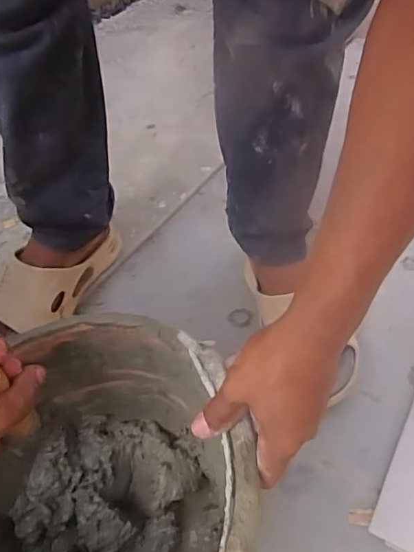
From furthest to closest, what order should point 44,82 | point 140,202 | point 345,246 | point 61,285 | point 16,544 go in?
point 140,202 > point 61,285 > point 44,82 > point 16,544 > point 345,246

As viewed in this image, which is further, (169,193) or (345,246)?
(169,193)

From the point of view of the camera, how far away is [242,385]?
1.075 ft

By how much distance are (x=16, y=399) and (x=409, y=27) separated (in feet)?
1.08

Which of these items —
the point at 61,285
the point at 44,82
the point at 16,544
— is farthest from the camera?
the point at 61,285

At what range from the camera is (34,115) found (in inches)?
22.18

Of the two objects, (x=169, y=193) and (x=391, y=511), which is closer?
(x=391, y=511)

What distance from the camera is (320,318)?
30.1 cm

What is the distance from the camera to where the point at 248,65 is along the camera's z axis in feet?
1.64

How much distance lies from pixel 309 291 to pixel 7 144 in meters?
0.41

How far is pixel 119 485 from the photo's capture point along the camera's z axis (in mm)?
507

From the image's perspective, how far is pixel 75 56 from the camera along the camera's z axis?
1.835 feet

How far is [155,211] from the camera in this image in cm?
82.8

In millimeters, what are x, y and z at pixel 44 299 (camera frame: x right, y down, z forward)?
(-193, 28, 642)

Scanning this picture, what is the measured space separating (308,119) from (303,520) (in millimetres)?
402

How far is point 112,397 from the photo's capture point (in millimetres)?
502

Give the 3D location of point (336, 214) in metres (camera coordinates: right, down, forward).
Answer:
(0.079, -0.037, 0.294)

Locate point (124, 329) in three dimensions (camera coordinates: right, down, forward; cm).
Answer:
(-7.0, 4.7, 45.6)

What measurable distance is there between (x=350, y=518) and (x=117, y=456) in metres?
0.24

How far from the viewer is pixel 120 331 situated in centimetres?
45.7

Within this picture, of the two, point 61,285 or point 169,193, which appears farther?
point 169,193

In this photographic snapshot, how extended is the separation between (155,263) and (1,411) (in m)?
0.43

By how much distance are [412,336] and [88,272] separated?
43.2cm
